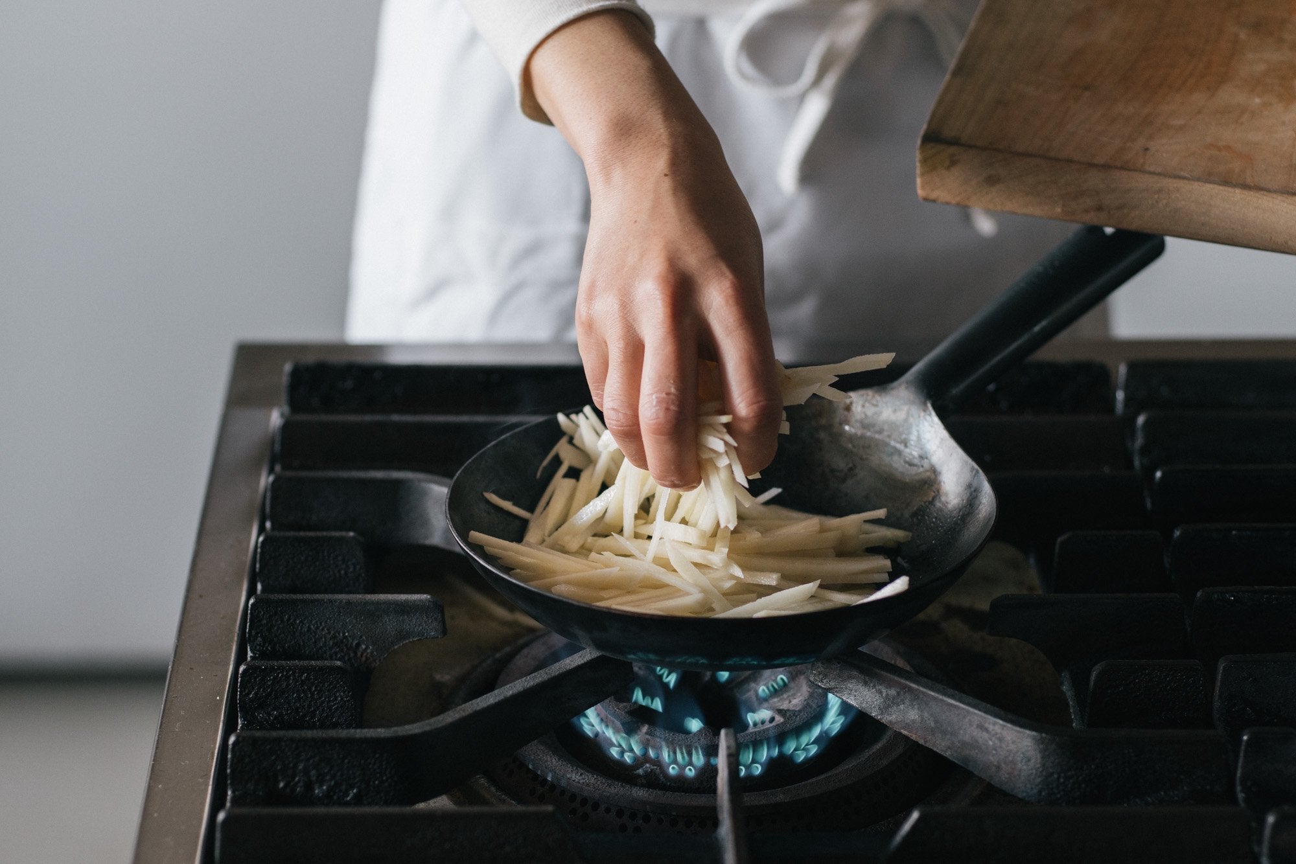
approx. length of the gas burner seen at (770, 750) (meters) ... 0.211
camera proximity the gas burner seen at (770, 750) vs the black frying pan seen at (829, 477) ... gas burner
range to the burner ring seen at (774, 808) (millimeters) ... 675
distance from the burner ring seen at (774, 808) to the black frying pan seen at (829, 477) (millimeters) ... 207
